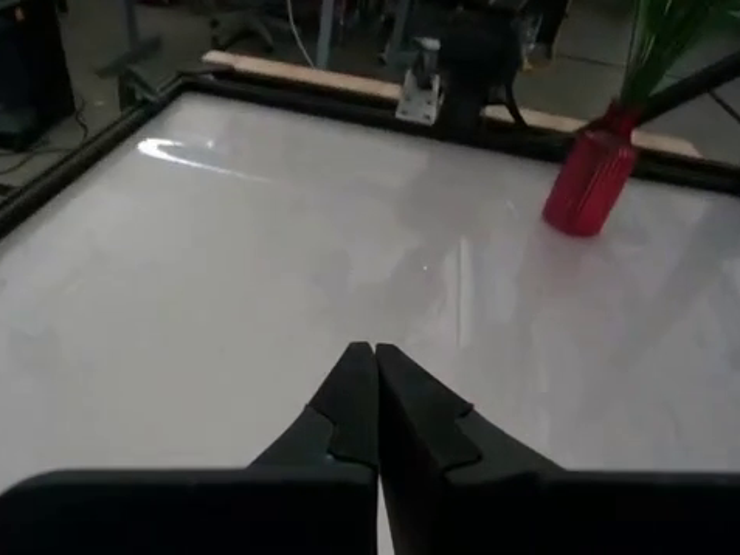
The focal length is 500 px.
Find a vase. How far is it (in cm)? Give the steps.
Position in the image: (593, 174)
Endpoints: (564, 233), (614, 133)
Size in the image = sqrt((614 - 564)^2 + (233 - 133)^2) = 112 px
Actual size ≈ 10.3 cm
Depth = focal length * actual size / size in the image = 500 * 10.3 / 112 = 46.0 cm
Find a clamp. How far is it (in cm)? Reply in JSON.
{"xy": [424, 84], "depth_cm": 73.2}
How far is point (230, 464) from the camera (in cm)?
28.4
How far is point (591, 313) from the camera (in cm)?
42.0
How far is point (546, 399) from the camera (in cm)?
34.6
